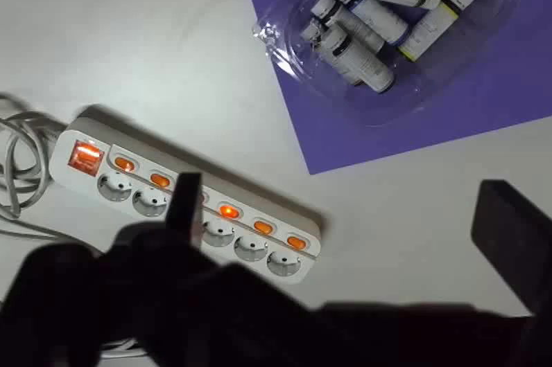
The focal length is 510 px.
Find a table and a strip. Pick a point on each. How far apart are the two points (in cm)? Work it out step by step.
Table: at (188, 86), depth ~ 54.6 cm
Strip: at (243, 202), depth ~ 56.4 cm
Offset across the image ~ 14.0 cm
Depth offset = 56.4 - 54.6 = 1.8 cm
Total distance = sqrt(offset across the image**2 + depth offset**2) = sqrt(14.0**2 + 1.8**2) = 14.1 cm
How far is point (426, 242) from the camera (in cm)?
60.4
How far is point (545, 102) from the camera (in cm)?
51.7
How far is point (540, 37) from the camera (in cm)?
49.0
